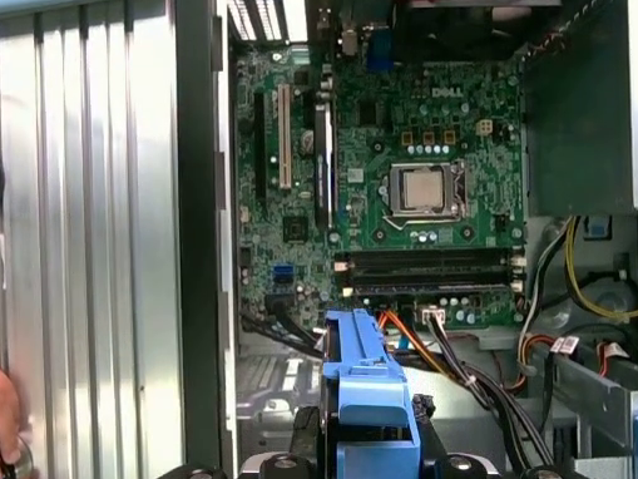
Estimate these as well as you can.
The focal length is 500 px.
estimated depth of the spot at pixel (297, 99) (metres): 0.420
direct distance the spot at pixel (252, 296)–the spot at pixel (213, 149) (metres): 0.180
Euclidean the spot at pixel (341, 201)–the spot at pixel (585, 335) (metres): 0.228
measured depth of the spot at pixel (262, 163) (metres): 0.418
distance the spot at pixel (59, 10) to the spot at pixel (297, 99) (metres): 0.228
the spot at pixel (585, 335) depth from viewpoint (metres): 0.395
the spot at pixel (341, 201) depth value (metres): 0.421
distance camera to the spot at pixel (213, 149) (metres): 0.267
